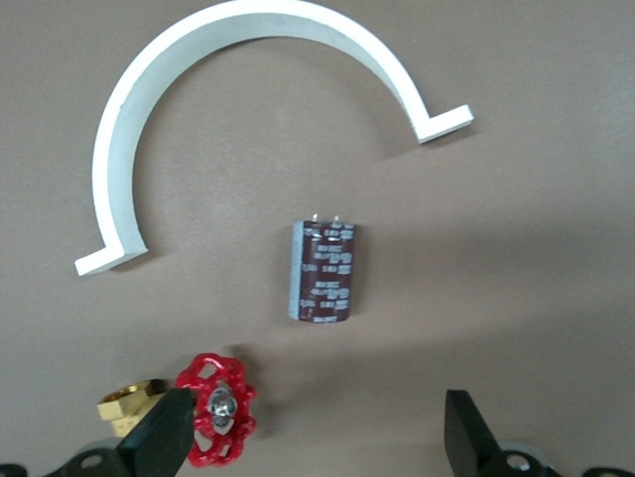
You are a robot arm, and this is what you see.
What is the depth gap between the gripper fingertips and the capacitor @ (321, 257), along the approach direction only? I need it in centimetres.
3 cm
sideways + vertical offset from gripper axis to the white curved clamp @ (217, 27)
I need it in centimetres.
5 cm to the left, 16 cm up
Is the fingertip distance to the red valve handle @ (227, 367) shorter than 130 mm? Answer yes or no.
yes
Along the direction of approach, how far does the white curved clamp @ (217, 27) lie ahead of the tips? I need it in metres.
0.05 m
